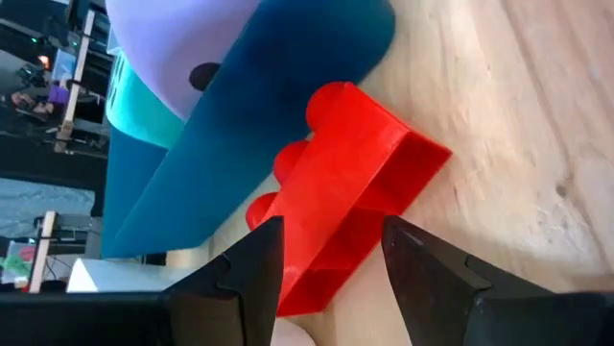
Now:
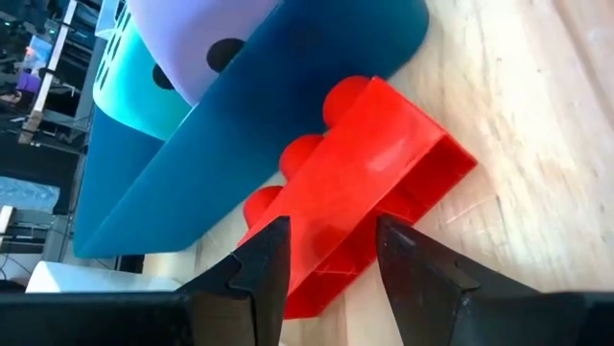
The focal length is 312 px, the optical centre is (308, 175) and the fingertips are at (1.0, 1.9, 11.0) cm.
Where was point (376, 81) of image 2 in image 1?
[348, 87]
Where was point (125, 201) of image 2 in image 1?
[138, 207]
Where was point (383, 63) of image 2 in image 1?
[356, 68]
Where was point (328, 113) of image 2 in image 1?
[311, 119]
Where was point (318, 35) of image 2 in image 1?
[287, 50]
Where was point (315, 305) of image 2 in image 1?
[316, 300]
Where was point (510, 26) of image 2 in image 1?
[465, 25]
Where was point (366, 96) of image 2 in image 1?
[341, 101]
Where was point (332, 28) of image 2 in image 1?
[300, 43]
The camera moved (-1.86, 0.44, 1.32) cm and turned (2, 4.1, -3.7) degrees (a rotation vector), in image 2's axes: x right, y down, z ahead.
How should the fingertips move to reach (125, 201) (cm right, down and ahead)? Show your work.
Match in image 1: (138, 207)
Lens distortion: small
Without the rotation = (138, 207) rotated by (-2, -4.1, 3.7) degrees = (105, 207)
Disparity in x = 105 - 125 = -20 px
Pixels from centre = 105 - 308 = -203 px
Depth = (focal length × move right - pixels from centre × move ahead) / disparity = (312 × (-1.86) - (-203) × 1.32) / (-20) = (-580.32 - (-267.96)) / (-20) = -312.36 / (-20) = 15.6 cm
Right of the camera ≈ -9.3 cm
Down from the camera ≈ 1.3 cm
From the fingertips = (right, down, depth) - fingertips = (-9.3, 1.3, 15.6) - (1.0, 1.9, 11.0) = (-10.3, -0.6, 4.6) cm
Between the fingers? no
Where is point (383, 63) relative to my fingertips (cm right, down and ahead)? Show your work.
Match in image 1: (356, 68)
Lens distortion: small
Without the rotation = (356, 68) rotated by (-2, -4.1, 3.7) degrees = (339, 83)
Disparity in x = 339 - 383 = -44 px
Pixels from centre = 339 - 308 = 31 px
Depth = (focal length × move right - pixels from centre × move ahead) / disparity = (312 × (-1.86) - 31 × 1.32) / (-44) = (-580.32 - 40.92) / (-44) = -621.24 / (-44) = 14.1 cm
Right of the camera = (x - centre x) × depth / focal length = (383 - 308) × 14.1 / 312 = 3.4 cm
Down from the camera = (y - centre y) × depth / focal length = (63 - 175) × 14.1 / 312 = -5.1 cm
From the fingertips = (right, down, depth) - fingertips = (3.4, -5.1, 14.1) - (1.0, 1.9, 11.0) = (2.4, -7.0, 3.1) cm
Between the fingers? no
